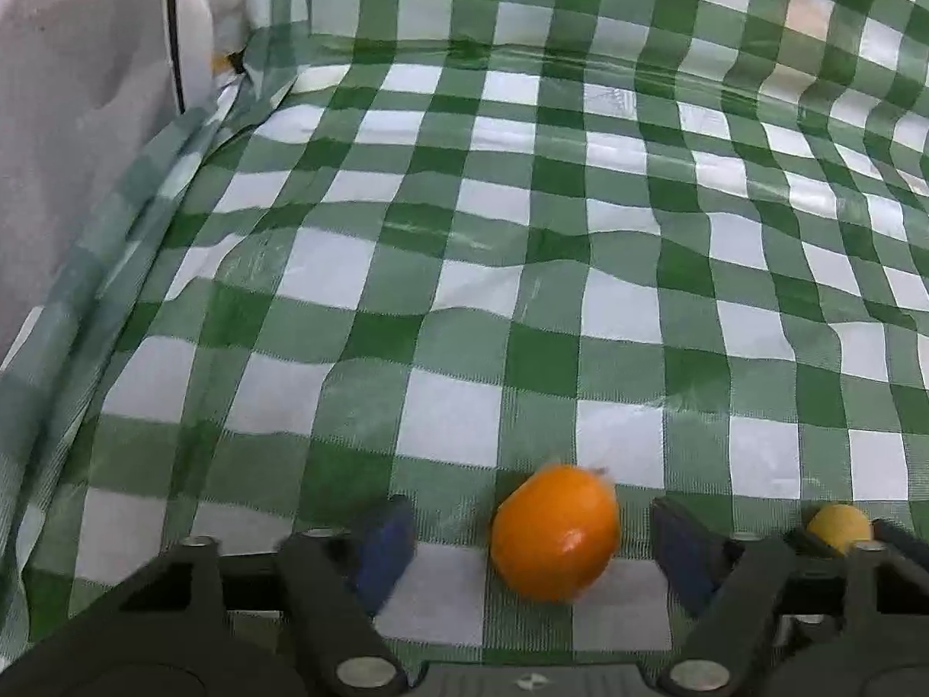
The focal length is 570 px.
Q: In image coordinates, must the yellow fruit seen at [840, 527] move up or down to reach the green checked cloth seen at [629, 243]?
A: up
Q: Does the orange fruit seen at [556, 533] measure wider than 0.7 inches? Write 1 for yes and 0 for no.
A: 1
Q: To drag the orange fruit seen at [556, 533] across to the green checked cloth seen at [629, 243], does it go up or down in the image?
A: up
